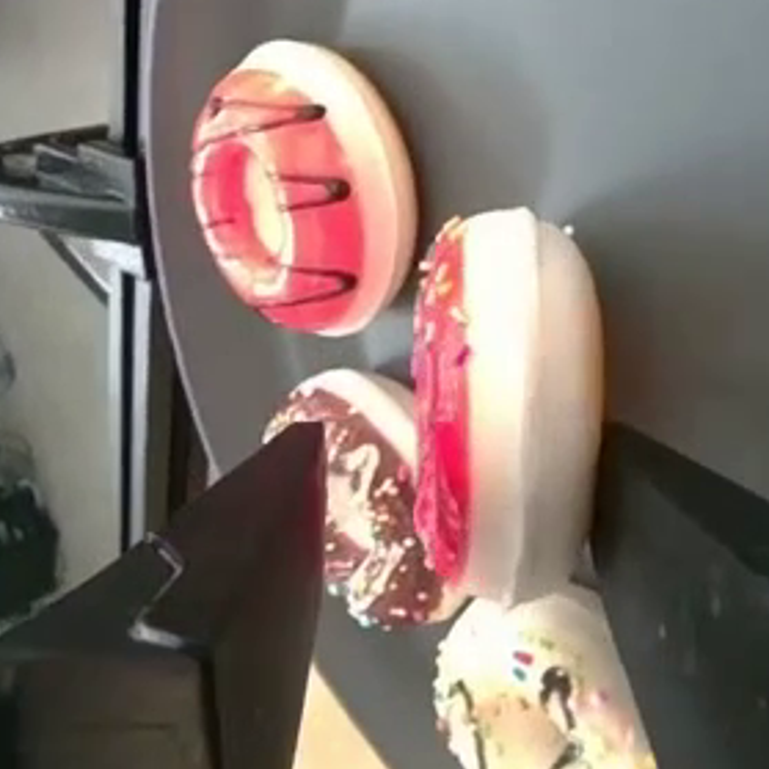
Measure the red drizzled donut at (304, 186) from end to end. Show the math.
Real size ≈ 4.8 cm
Opposite edges: (304, 42), (304, 332)
Size in the image = 332 − 42 = 290 px
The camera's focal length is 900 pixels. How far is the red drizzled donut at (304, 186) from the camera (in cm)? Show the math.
Depth = focal length × real size ÷ size in the image = 900 × 4.8 ÷ 290 = 14.9 cm
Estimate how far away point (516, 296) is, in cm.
10.3
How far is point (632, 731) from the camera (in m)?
0.123
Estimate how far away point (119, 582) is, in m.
0.066
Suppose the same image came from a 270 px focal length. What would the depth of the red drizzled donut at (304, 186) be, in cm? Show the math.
Depth = focal length × real size ÷ size in the image = 270 × 4.8 ÷ 290 = 4.5 cm
